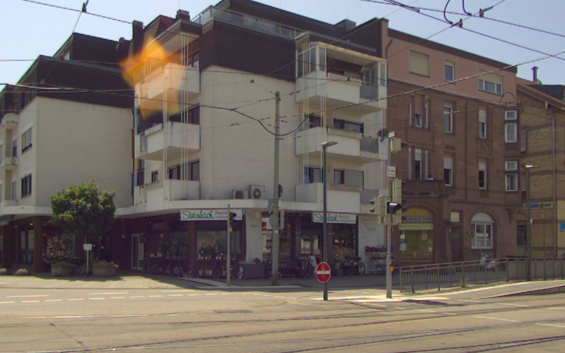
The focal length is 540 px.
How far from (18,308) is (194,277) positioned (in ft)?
42.0

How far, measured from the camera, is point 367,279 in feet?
88.3

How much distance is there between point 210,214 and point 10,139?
19.0 meters

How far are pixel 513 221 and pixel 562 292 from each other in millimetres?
34584

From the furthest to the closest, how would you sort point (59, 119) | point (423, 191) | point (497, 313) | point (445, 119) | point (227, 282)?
point (445, 119) > point (423, 191) > point (59, 119) > point (227, 282) > point (497, 313)

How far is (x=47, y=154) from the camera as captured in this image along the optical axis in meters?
30.8

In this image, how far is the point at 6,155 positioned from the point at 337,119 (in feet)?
70.0

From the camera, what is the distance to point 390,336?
9.32m

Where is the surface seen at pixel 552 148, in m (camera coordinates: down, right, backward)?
(-1.94, 21.24, -46.98)

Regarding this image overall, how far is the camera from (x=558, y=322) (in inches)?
461

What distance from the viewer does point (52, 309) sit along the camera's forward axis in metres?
11.8

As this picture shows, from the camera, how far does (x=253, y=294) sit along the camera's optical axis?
1698 cm

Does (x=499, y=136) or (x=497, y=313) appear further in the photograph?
(x=499, y=136)

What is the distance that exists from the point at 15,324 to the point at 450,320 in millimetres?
8677

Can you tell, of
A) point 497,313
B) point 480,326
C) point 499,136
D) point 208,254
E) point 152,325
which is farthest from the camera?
point 499,136

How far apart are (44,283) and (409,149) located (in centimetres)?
2387

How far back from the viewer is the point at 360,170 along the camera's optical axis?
32.9 m

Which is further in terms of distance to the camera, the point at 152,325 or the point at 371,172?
the point at 371,172

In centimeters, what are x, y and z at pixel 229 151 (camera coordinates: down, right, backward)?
(-122, -270, -2705)

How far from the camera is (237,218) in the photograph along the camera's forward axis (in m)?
27.2

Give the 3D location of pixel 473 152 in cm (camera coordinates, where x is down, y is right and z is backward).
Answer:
(-147, 1299, -3987)

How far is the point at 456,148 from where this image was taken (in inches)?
1534

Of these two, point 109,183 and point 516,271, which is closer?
point 516,271
